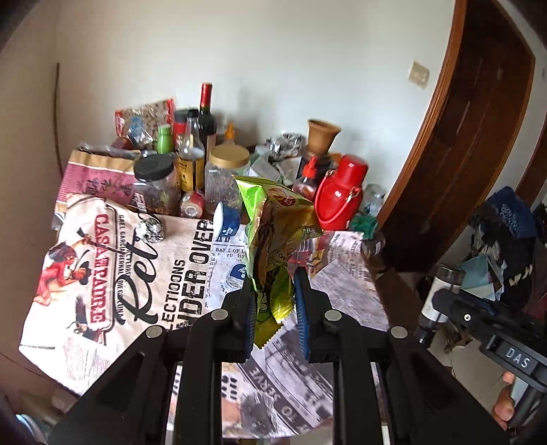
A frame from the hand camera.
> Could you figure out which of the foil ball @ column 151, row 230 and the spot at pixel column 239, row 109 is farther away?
The spot at pixel column 239, row 109
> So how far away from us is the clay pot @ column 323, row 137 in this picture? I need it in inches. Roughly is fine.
19 inches
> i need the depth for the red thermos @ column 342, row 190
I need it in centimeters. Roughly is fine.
45 centimeters
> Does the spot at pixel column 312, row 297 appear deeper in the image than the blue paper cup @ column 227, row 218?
No
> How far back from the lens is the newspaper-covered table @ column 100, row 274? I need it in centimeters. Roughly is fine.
32 centimeters
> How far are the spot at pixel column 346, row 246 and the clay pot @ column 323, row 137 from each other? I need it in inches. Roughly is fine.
11 inches
